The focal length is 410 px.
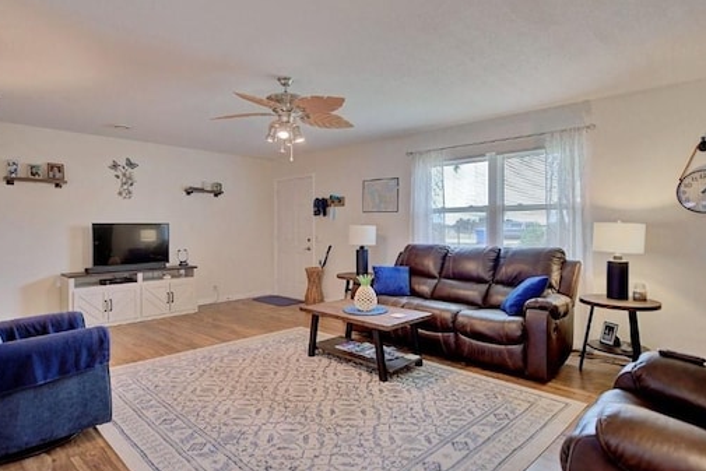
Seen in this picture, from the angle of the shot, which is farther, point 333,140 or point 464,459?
point 333,140

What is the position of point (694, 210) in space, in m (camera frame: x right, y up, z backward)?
(2.84, 0.21, -3.53)

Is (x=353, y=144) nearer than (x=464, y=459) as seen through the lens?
No

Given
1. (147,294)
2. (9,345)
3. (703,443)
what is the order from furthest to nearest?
(147,294) > (9,345) > (703,443)

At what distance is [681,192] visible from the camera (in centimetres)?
358

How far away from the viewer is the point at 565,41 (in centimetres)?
268

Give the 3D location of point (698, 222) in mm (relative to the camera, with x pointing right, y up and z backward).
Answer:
(2874, 108, -3533)

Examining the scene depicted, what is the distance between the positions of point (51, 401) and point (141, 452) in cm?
58

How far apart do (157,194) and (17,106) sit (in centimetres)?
209

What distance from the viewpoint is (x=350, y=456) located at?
219 cm

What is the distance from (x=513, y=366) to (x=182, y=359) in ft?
9.37

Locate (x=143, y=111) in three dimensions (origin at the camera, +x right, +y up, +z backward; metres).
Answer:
(-2.16, 1.28, -4.12)

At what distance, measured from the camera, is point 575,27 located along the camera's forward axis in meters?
2.49

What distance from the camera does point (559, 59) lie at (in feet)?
9.77

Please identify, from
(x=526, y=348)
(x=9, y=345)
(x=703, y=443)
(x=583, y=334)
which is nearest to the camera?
(x=703, y=443)

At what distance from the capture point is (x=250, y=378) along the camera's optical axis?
3252 millimetres

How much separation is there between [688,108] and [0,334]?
5416mm

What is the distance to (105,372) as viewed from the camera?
2.46 metres

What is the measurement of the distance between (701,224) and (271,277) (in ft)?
19.4

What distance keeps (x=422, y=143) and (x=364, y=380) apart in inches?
126

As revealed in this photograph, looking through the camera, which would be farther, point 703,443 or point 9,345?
point 9,345

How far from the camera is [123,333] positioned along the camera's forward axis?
4.64 meters

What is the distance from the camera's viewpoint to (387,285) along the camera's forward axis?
4.49 m
